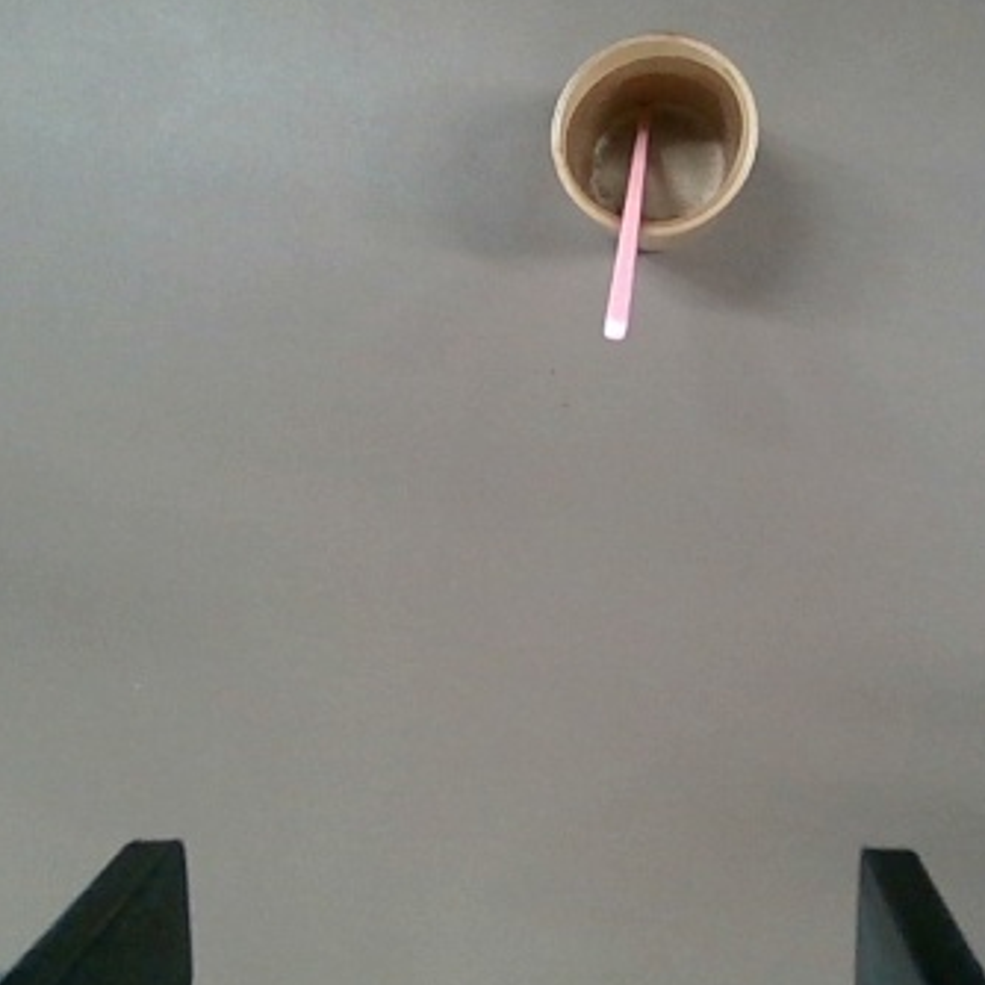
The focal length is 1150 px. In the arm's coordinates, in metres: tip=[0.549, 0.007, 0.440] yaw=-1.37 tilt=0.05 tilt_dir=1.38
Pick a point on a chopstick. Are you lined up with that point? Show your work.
Chopstick: at (626, 243)
Where the gripper would land: (622, 491)
Gap right in the picture ~ 0.007 m
Gap up in the picture ~ 0.116 m
Picture right, in the arm's axes = (cos(yaw), sin(yaw)) = (cos(-1.37), sin(-1.37)) = (0.199, -0.980)
Picture up, in the arm's axes = (-sin(yaw), cos(yaw)) = (0.980, 0.199)
Move = gap right * picture right + gap up * picture up = 0.007 * (0.199, -0.980) + 0.116 * (0.980, 0.199) = (0.115, 0.016) m
Target = tip + move = (0.549, 0.007) + (0.115, 0.016) = (0.664, 0.023) m
Distance to move = sqrt(0.115**2 + 0.016**2) = 0.116 m
Lined up (within 0.02 m)? 0.116 >= 0.02, so no
